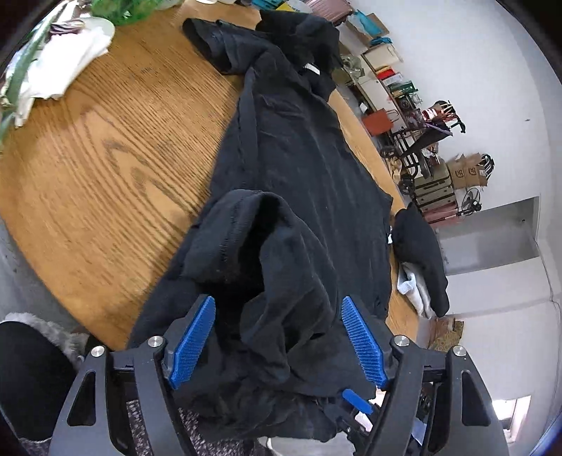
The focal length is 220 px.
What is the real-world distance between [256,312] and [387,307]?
31.5 cm

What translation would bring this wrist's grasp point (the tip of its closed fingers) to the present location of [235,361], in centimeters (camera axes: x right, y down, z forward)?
(-3.7, 7.0, 3.5)

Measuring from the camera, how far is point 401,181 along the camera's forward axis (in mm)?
2015

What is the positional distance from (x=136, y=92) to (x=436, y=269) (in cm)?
64.1

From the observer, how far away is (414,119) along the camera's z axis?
4.748 ft

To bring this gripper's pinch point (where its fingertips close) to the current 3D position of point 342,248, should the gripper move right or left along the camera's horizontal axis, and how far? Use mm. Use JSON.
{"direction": "right", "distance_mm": 88}

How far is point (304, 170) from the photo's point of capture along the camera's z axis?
262 mm

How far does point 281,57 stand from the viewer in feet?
0.783

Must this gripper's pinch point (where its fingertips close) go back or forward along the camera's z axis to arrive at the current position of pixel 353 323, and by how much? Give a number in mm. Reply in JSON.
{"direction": "back", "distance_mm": 33}

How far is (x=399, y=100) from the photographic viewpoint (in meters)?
1.615

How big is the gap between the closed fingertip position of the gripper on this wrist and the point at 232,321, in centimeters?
6.2

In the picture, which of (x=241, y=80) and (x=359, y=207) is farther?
(x=359, y=207)

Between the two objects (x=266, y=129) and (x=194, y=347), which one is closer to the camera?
(x=194, y=347)

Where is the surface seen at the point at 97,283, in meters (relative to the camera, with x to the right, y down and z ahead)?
(-0.119, 0.028, 0.103)

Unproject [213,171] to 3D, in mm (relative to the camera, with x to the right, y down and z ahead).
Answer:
(-58, -62, 180)

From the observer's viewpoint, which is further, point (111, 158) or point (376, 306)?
point (376, 306)

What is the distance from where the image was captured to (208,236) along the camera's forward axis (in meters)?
0.143

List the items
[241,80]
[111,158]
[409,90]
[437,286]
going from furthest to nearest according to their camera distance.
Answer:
[409,90] > [437,286] > [241,80] > [111,158]

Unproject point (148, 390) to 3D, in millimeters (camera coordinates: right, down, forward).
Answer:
(-40, 46, 46)

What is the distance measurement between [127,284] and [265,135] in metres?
0.209

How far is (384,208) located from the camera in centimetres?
42.7

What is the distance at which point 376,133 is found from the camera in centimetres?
173.1

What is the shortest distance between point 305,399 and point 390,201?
0.442 m

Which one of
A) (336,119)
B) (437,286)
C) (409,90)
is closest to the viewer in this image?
(336,119)

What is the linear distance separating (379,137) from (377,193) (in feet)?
6.229

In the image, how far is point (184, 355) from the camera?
0.229ft

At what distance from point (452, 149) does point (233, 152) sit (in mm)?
2963
